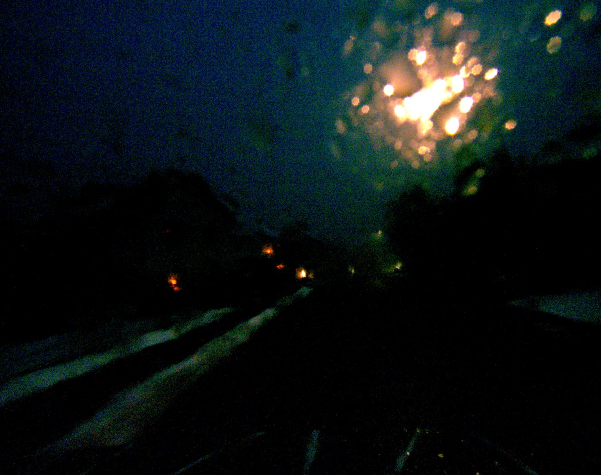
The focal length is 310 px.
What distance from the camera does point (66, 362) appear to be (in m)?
5.72

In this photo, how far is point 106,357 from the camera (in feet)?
19.6

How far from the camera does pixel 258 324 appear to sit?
9.42 metres

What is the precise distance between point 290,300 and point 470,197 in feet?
73.6

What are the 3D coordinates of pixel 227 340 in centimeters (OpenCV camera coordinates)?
(-176, 250, 722)

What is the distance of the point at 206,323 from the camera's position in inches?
383

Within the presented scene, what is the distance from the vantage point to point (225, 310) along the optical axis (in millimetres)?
12462

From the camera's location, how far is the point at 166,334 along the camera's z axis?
25.8ft

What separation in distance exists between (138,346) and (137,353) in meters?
0.34

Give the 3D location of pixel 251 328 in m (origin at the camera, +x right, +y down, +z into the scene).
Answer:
(-1.44, 2.65, 8.67)

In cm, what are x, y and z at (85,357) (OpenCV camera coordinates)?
(-395, 221, 558)

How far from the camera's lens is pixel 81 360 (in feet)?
18.8

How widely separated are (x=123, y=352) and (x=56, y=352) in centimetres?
258

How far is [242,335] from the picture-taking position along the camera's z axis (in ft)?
25.3

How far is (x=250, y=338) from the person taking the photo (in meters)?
7.66

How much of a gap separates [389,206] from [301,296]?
30.9 meters

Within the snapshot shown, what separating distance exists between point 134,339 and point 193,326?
6.67ft
